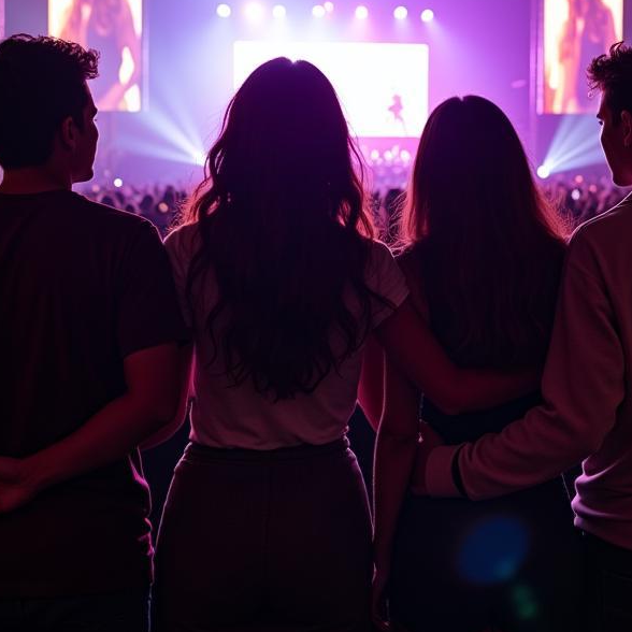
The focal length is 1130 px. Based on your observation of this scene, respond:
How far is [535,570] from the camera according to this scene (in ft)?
6.02

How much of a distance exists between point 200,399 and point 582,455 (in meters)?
0.61

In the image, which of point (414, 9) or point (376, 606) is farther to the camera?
point (414, 9)

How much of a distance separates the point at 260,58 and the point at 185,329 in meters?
24.5

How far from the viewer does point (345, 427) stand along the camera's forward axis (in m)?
1.90

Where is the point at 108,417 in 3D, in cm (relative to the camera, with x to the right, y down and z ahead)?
(-30, 15, 167)

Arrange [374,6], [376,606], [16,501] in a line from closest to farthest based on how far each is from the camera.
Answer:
[16,501] < [376,606] < [374,6]

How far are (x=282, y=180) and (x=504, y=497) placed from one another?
0.63 metres

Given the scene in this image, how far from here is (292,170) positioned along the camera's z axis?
70.0 inches

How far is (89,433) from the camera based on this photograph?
1.66 meters

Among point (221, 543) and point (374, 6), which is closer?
point (221, 543)

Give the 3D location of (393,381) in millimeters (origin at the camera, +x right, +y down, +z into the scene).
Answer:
(133, 111, 1921)

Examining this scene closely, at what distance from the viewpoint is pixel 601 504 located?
1.84 m

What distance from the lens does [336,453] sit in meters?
1.83

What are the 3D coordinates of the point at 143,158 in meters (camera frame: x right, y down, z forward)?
(-4.00, -3.66, 26.51)

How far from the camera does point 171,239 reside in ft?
5.97

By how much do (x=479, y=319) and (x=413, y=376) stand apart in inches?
5.7

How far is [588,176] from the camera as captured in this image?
2454cm

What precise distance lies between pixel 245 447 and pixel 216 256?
1.00 ft

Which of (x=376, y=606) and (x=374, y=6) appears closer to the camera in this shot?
(x=376, y=606)

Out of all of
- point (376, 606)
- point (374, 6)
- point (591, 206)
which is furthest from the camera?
point (374, 6)

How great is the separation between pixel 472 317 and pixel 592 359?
23cm

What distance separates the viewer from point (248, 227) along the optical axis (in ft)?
5.82
